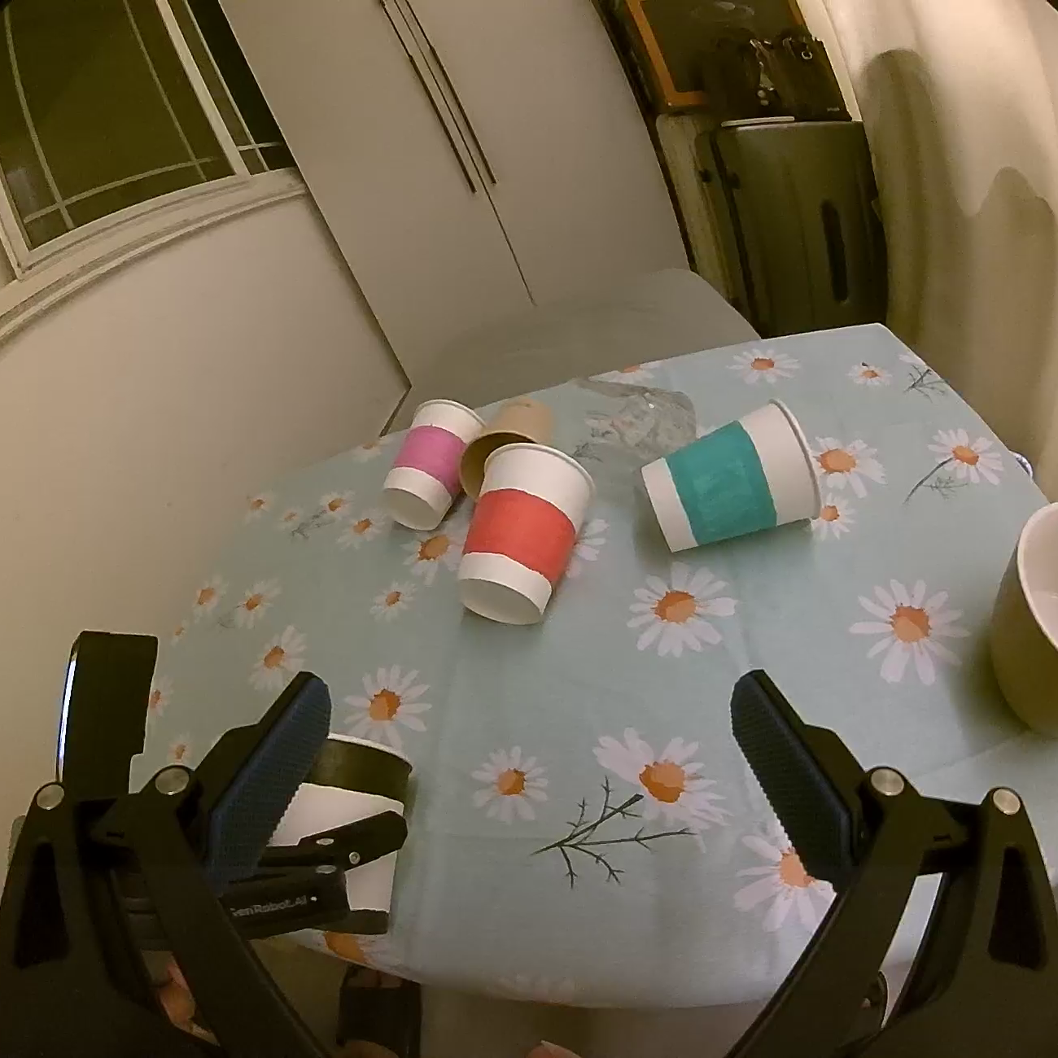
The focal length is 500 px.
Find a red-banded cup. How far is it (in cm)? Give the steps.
Pixel: (535, 497)
Edge pixels: (488, 618), (550, 447)
Apparent size = sqrt((550 - 488)^2 + (618 - 447)^2) = 182 px
Actual size: about 10.8 cm
Distance from the camera = focal length * actual size / apparent size = 500 * 10.8 / 182 = 29.7 cm
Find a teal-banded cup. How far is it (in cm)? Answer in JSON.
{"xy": [747, 475], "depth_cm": 24.1}
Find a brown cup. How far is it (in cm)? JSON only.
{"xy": [522, 420], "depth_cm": 35.2}
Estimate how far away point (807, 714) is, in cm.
19.5
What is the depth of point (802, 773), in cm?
7.3
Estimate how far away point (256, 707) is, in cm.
32.6
